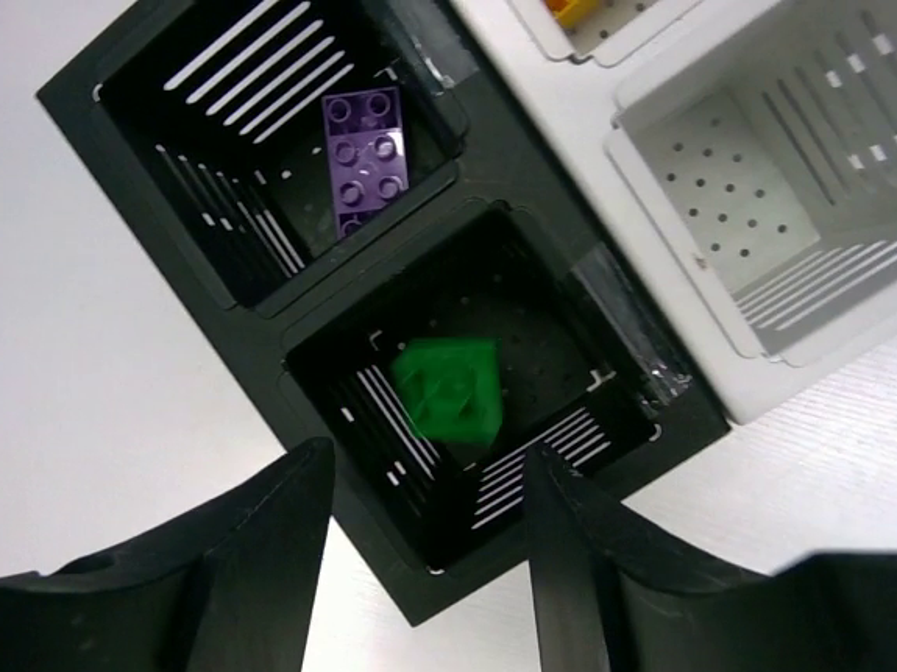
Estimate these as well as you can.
How far does the green toy brick @ 448,390 sit to either side of the jaws in cm? Format: JSON Positive means right. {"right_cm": 0.6}
The distance from the gripper fingertips to the black slatted plastic bin @ 403,580 is what in cm? Format: JSON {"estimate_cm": 4.7}
From the camera, how far is the green toy brick @ 448,390 in cm? Format: JSON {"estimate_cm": 24.6}
